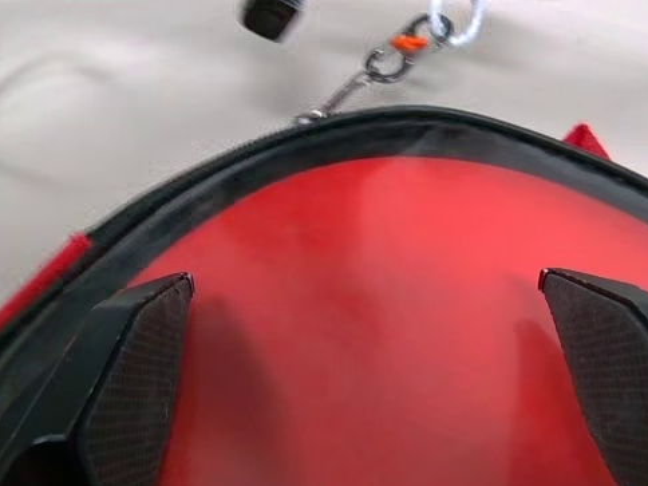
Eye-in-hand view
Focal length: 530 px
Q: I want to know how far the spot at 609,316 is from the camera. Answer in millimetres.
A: 82 millimetres
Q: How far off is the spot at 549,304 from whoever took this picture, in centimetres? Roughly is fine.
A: 11 centimetres
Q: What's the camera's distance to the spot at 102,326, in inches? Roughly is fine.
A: 3 inches
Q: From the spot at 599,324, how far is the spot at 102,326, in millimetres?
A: 76 millimetres
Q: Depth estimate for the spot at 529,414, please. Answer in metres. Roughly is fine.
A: 0.10 metres
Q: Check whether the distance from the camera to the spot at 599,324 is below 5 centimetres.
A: no
